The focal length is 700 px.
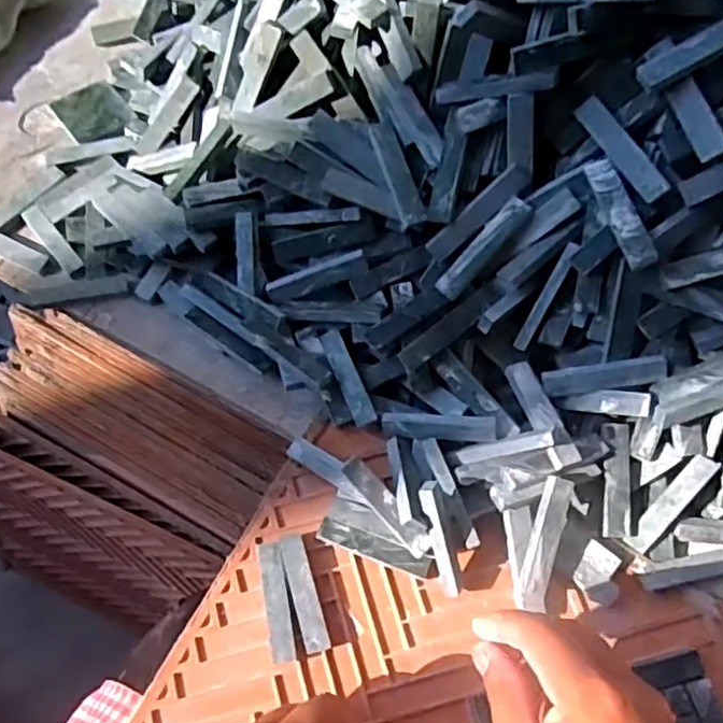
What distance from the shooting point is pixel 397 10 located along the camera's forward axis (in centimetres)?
39.0

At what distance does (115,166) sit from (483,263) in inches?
10.05

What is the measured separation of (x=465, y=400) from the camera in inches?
15.70

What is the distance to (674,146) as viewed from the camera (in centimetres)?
36.3

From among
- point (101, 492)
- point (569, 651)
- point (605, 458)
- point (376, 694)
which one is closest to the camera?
point (569, 651)

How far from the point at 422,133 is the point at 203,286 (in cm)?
15.6

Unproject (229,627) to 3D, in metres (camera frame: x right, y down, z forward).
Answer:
(-0.071, 0.144, 0.363)

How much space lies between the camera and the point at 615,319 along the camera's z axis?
15.37 inches

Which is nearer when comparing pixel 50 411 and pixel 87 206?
pixel 87 206

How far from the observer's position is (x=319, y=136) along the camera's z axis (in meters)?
0.409

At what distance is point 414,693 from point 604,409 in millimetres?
183

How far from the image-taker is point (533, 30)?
373 millimetres

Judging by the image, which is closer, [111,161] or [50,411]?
[111,161]

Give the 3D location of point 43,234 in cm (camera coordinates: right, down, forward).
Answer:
(-20.6, -8.2, 44.3)

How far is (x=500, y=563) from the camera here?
381mm

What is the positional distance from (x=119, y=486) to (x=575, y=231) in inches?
15.38

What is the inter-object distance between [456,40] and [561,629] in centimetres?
29.4

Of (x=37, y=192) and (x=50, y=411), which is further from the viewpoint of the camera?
(x=50, y=411)

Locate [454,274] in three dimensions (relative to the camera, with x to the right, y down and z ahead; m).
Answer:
(0.049, -0.046, 0.393)

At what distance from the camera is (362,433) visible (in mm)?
412

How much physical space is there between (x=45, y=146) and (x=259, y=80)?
0.163 m

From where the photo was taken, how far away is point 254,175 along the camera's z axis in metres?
0.415

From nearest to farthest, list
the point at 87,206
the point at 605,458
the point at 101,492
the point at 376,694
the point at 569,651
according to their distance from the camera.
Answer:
the point at 569,651, the point at 376,694, the point at 605,458, the point at 87,206, the point at 101,492
